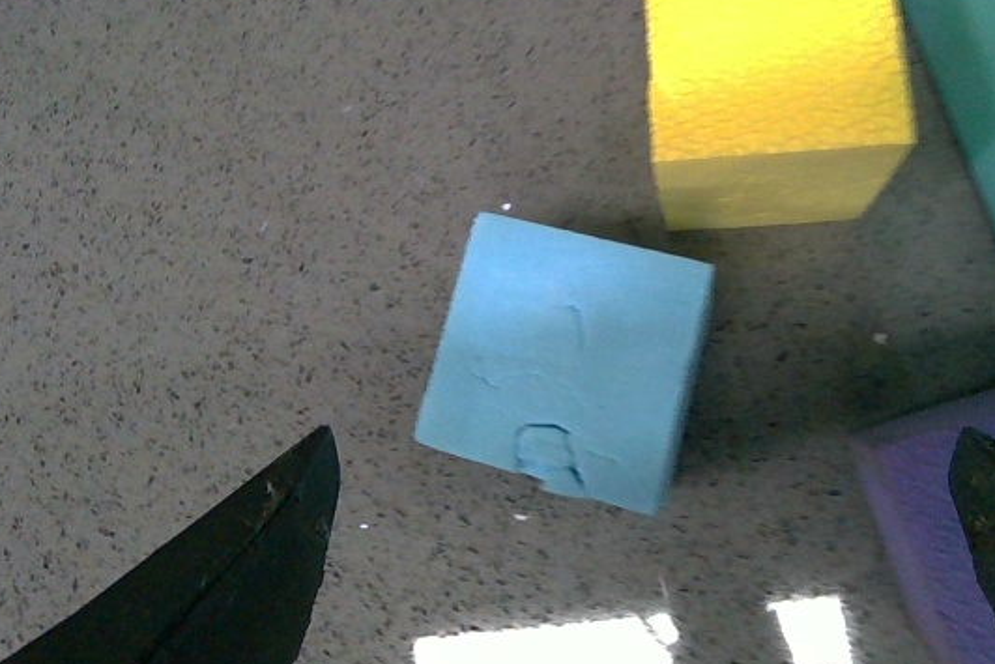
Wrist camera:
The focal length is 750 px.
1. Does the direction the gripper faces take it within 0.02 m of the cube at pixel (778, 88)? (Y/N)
N.
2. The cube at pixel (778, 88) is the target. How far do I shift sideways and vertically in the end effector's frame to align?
It's 0.040 m to the right and 0.022 m up in the gripper's frame.
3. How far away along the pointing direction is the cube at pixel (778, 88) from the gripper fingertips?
The cube at pixel (778, 88): 0.095 m.
